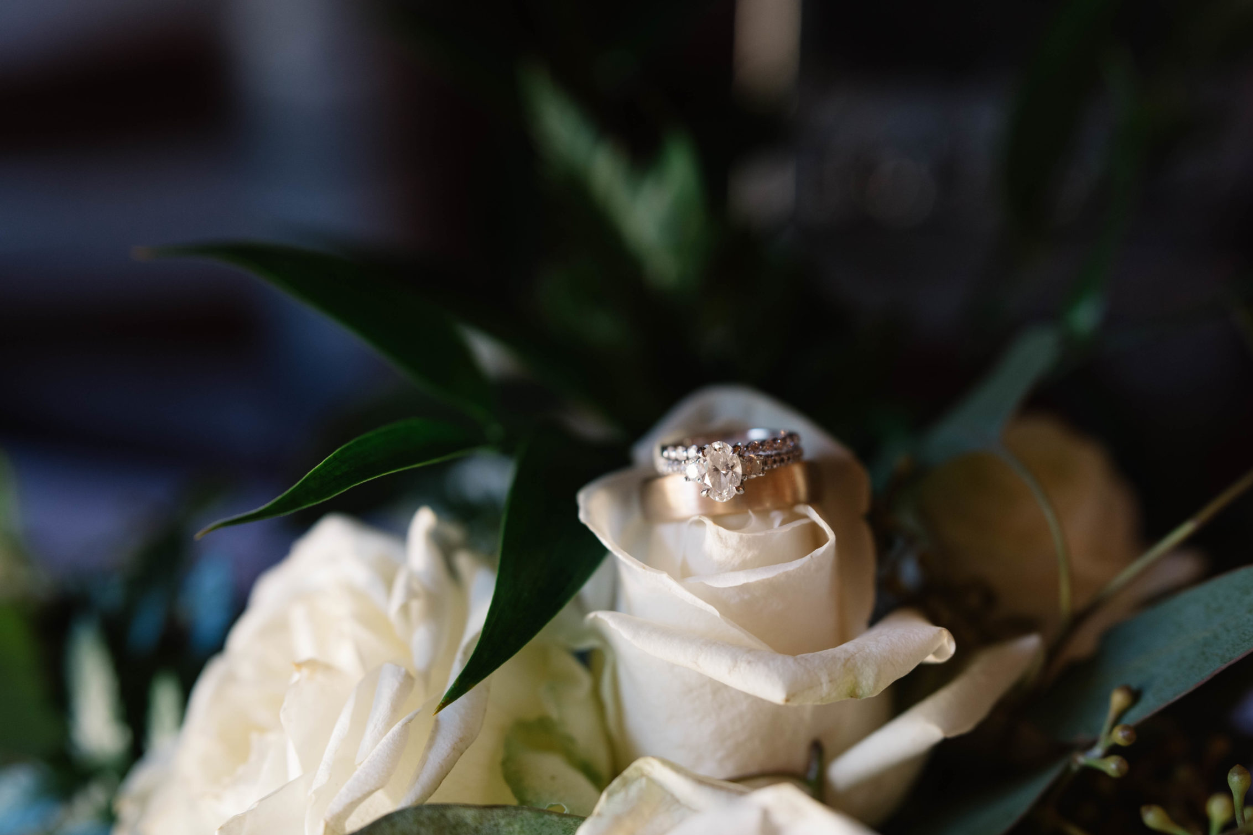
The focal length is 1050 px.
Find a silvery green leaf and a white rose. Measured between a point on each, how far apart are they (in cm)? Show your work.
Silvery green leaf: at (1186, 641), depth ≈ 12.8 cm
White rose: at (770, 629), depth ≈ 12.0 cm
Offset in the image plane ≈ 5.1 cm
Depth offset = 12.8 − 12.0 = 0.8 cm
Distance = √(offset in the image plane² + depth offset²) = √(5.1² + 0.8²) = 5.2 cm
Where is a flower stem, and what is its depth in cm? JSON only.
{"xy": [1191, 525], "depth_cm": 14.1}
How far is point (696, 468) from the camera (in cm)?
12.8
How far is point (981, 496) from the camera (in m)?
0.178
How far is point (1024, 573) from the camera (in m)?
0.176
